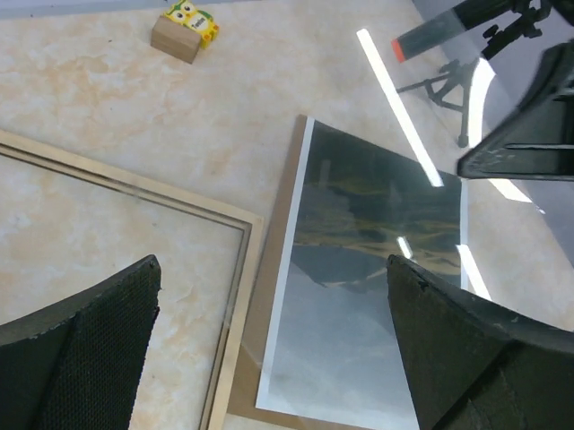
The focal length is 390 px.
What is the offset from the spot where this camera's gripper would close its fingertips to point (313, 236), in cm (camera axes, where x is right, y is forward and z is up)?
(4.0, 36.7, -0.8)

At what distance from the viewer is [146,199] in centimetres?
44.8

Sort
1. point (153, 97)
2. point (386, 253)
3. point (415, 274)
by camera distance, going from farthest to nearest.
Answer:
point (386, 253) > point (153, 97) > point (415, 274)

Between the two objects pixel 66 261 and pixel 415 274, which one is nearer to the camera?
pixel 415 274

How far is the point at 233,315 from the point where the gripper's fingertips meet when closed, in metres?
0.310

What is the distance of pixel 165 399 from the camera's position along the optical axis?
387mm

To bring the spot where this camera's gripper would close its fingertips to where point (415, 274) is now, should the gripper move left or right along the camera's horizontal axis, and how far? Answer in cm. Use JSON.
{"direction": "right", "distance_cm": 4.5}

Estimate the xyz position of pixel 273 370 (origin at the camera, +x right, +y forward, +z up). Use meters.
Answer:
(-0.016, 0.435, -0.175)

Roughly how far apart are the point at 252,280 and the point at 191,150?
0.183 metres

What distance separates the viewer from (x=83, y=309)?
0.293 feet

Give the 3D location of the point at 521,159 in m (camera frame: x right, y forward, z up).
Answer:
(0.173, 0.289, 0.041)

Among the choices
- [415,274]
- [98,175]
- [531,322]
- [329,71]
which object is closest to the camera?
[531,322]

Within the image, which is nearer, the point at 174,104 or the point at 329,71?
the point at 174,104

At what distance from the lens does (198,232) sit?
460 millimetres

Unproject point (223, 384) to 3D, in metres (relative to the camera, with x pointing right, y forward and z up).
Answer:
(-0.067, 0.403, -0.178)

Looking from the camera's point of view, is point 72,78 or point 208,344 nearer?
point 208,344

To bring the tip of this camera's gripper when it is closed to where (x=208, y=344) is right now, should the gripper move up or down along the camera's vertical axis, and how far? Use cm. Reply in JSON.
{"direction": "down", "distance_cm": 12.3}

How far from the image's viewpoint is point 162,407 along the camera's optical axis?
384mm

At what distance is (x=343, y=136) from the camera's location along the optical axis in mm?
594

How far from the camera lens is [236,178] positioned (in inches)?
19.83

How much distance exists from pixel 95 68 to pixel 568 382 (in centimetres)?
54.9

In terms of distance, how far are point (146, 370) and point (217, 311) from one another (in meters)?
0.094

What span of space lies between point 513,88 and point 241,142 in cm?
57.1

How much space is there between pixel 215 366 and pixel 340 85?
46.4 cm

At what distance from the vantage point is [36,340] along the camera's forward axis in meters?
0.070

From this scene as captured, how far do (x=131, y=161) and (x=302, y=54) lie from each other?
0.333 m

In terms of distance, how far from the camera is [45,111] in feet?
1.430
